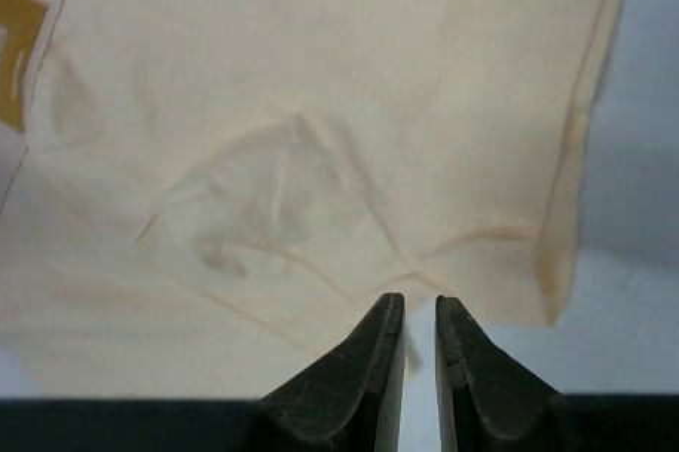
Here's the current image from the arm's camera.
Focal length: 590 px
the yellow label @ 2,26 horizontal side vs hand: left
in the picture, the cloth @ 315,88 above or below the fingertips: above
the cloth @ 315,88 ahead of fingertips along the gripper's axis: 7.9 centimeters
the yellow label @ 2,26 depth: 22.2 centimeters
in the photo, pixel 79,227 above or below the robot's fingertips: above
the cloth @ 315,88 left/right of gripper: left
